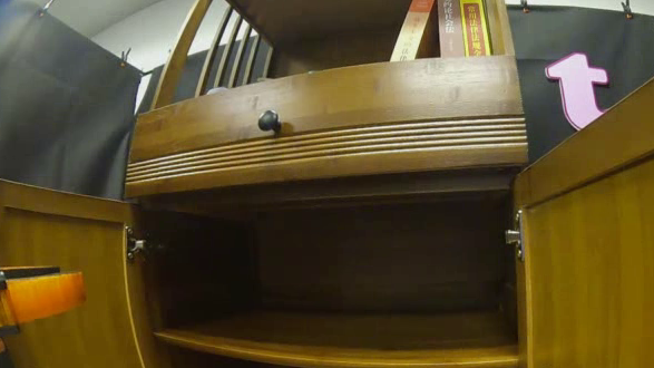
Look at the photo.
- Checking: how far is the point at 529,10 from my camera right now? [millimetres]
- 936 millimetres.
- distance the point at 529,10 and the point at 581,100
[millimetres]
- 458 millimetres.
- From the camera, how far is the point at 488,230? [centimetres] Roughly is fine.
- 69 centimetres.
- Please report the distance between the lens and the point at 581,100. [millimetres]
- 758 millimetres.
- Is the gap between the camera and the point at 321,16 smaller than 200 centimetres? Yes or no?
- Yes.
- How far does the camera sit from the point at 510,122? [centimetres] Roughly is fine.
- 33 centimetres.
